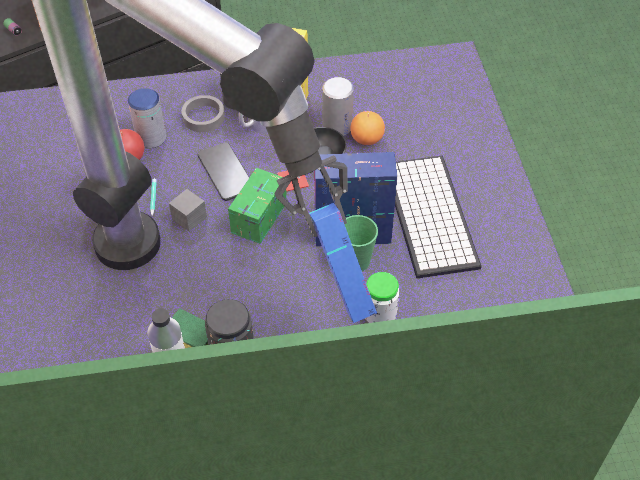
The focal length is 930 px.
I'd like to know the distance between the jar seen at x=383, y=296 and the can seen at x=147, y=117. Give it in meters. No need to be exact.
approximately 0.7 metres
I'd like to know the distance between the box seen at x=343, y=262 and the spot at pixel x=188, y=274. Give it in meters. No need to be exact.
approximately 0.4 metres
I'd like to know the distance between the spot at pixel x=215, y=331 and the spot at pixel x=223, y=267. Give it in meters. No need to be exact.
approximately 0.3 metres
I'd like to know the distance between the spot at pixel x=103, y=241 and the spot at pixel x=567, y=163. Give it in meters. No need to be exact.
approximately 1.9 metres
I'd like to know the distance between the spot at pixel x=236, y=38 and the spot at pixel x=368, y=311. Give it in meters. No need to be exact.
approximately 0.5 metres
